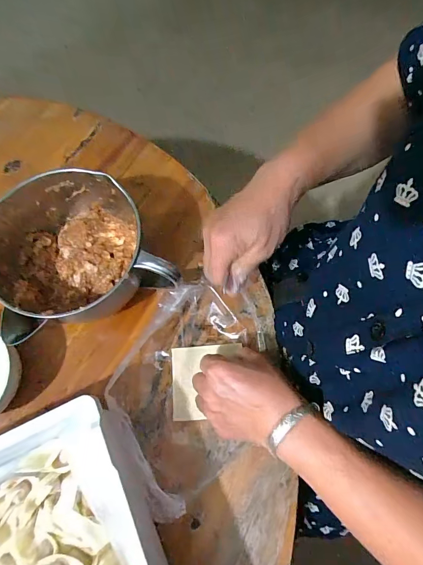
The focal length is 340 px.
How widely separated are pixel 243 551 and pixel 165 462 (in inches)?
4.42

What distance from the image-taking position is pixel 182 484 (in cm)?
35.3

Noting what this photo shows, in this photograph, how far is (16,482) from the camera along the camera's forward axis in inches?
12.69

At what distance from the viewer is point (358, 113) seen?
0.330 m

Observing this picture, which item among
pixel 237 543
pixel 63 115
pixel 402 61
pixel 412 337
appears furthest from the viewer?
pixel 63 115

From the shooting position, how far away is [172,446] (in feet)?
1.204

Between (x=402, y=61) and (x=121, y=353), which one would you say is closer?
(x=402, y=61)

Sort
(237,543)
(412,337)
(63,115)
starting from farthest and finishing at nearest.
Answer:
1. (63,115)
2. (237,543)
3. (412,337)

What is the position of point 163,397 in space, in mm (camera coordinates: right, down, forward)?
(-55, 131, 386)

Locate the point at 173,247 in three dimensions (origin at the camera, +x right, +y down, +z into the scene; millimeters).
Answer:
(-50, -47, 446)

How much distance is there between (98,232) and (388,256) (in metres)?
0.315

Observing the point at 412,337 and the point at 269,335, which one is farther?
the point at 269,335

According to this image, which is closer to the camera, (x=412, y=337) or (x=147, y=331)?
(x=412, y=337)

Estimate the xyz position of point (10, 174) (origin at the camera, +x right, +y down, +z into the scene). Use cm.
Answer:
(-28.9, -15.6, 48.8)

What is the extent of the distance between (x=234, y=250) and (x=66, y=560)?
32.0cm

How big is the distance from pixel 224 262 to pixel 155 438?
21.0 cm

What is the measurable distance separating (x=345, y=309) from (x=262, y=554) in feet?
0.865

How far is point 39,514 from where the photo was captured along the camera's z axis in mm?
332

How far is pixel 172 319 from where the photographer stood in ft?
1.364

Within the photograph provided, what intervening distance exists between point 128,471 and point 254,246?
23.5 cm

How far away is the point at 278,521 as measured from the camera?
341mm

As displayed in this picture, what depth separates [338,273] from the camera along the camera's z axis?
0.257 metres

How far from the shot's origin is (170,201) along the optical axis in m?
0.466
